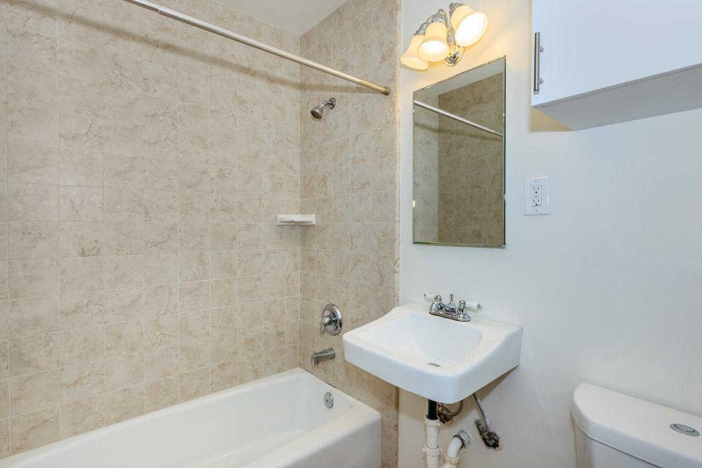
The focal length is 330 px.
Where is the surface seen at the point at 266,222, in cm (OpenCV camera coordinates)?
(-52, -7, 206)

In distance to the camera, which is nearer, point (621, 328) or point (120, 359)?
point (621, 328)

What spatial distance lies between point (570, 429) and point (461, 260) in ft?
2.11

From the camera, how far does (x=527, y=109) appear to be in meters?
1.14

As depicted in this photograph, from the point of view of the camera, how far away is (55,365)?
1469 millimetres

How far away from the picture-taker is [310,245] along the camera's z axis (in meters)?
2.14

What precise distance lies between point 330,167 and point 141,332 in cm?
130

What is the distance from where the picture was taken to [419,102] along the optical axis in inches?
58.9

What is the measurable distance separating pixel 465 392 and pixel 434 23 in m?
1.29

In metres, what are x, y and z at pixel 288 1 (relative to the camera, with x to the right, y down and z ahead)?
(-0.35, -1.28, 1.85)

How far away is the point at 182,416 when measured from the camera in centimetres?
171

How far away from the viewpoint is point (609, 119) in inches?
36.1

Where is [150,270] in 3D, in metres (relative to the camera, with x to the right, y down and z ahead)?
(-1.00, 0.18, 1.68)

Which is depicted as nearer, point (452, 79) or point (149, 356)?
point (452, 79)

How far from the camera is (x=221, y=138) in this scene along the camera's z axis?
6.18 feet

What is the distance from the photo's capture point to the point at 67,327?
1489 mm

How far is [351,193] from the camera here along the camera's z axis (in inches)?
71.3

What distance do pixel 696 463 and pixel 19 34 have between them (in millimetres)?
2539

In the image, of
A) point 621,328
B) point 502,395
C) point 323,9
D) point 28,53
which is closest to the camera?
point 621,328

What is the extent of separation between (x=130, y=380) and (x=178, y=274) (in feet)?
1.78

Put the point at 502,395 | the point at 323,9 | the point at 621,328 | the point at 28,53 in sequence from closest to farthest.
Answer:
the point at 621,328 → the point at 502,395 → the point at 28,53 → the point at 323,9

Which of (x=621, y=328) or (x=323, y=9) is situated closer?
(x=621, y=328)

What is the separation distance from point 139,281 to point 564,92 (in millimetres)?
1868
